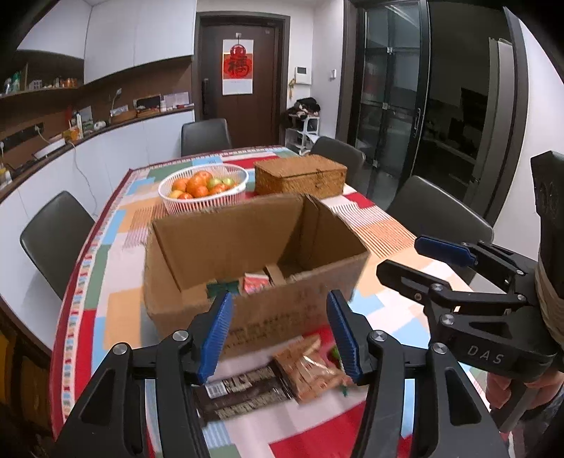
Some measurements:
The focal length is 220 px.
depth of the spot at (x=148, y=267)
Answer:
about 18.6 centimeters
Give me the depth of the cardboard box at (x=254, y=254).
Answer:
about 34.5 centimeters
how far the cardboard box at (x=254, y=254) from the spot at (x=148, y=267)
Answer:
about 18.3 centimeters
